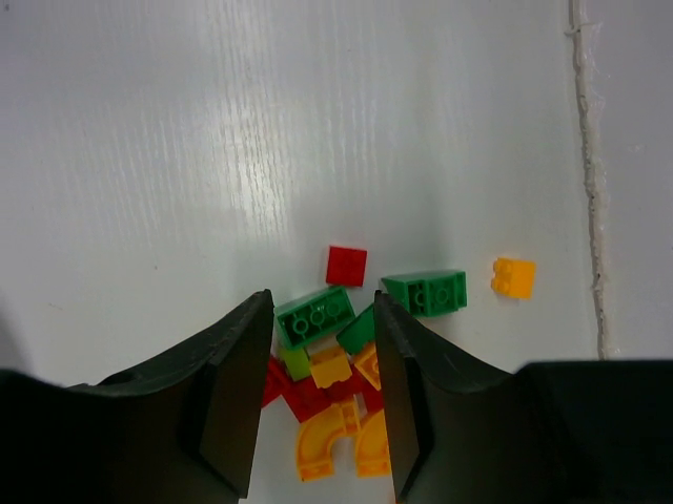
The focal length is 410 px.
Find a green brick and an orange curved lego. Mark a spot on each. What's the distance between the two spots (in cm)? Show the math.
Green brick: pixel (319, 314), depth ≈ 17.4 cm
Orange curved lego: pixel (372, 456), depth ≈ 18.5 cm
Difference across the image ≈ 7.0 cm
Depth difference = 18.5 - 17.4 = 1.1 cm
Straight-line distance = sqrt(difference across the image^2 + depth difference^2) = sqrt(7.0^2 + 1.1^2) = 7.1 cm
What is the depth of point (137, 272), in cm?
17.6
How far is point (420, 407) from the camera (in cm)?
7.3
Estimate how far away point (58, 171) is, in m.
0.17
